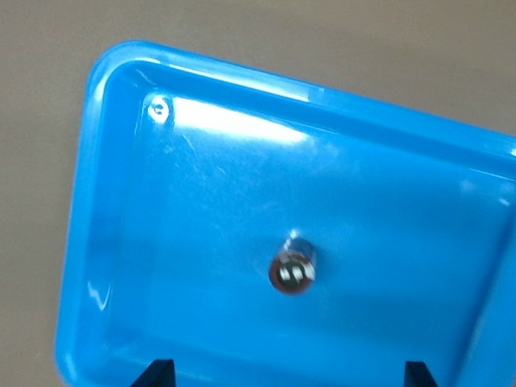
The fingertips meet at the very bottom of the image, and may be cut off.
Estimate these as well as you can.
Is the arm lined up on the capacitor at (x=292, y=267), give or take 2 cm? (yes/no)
no
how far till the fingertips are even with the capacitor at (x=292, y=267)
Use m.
Approx. 0.096 m.
